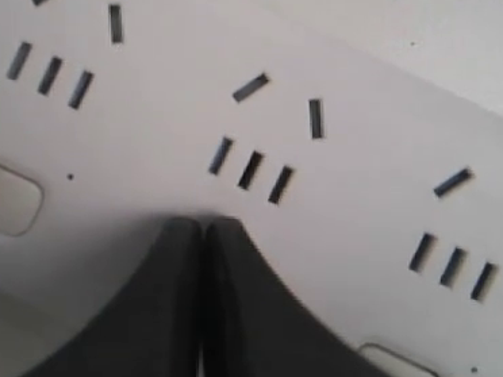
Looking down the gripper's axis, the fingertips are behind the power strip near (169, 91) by 2.1 centimeters.
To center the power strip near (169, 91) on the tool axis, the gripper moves 0.6 centimeters to the left and 3.3 centimeters up.
